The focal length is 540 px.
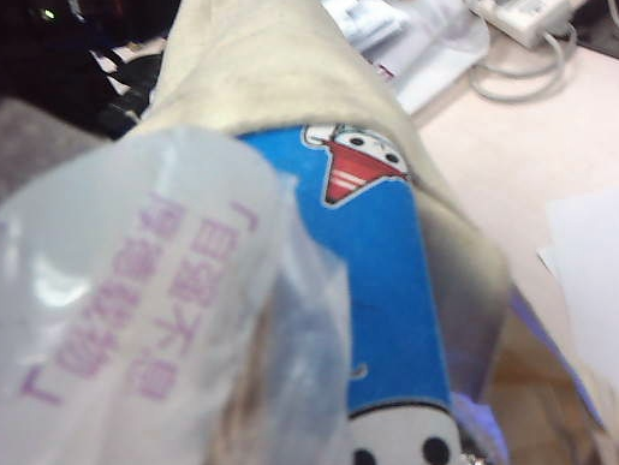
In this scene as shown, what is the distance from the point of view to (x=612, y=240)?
1.487ft

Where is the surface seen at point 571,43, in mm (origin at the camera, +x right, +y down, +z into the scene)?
(297, -214, 611)

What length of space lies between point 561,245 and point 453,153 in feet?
0.563

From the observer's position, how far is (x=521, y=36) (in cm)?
62.5

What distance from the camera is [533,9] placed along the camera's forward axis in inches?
24.20

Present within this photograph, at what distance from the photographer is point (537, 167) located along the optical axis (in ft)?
1.756

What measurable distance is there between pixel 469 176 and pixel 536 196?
0.076 metres

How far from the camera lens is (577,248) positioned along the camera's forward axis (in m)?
0.463

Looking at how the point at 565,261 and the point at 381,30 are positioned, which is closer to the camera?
the point at 565,261

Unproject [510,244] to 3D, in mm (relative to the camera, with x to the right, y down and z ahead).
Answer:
(183, 11, 497)

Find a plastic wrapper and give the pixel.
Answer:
[136,314]

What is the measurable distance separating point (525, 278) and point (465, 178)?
13.9cm

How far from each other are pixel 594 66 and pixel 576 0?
0.134m

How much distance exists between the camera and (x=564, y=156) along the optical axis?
52.9cm

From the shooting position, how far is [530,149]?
55.3cm

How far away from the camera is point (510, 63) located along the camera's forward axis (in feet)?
2.116
